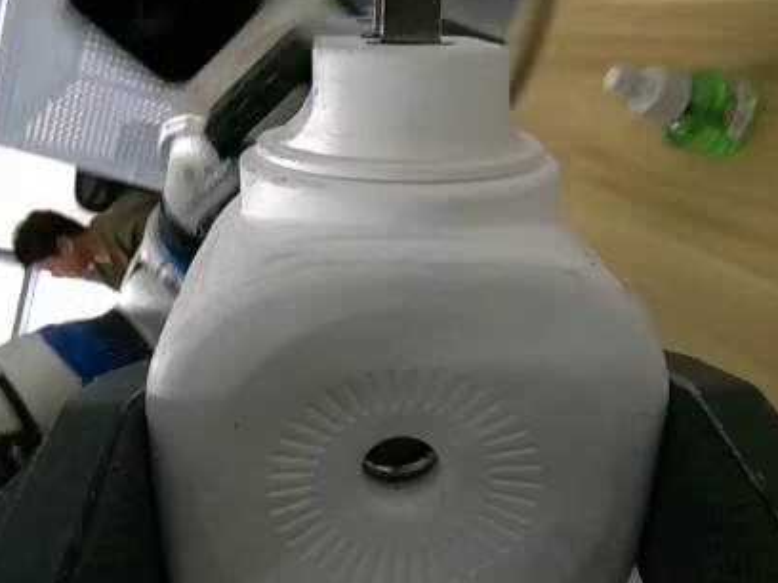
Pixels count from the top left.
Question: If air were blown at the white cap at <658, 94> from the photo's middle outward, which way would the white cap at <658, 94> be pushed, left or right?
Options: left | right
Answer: right

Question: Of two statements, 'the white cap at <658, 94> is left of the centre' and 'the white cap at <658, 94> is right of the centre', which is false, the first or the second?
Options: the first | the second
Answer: the first

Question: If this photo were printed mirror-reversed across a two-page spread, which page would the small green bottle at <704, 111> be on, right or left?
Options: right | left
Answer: left

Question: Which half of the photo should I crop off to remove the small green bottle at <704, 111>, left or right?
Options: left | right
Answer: right

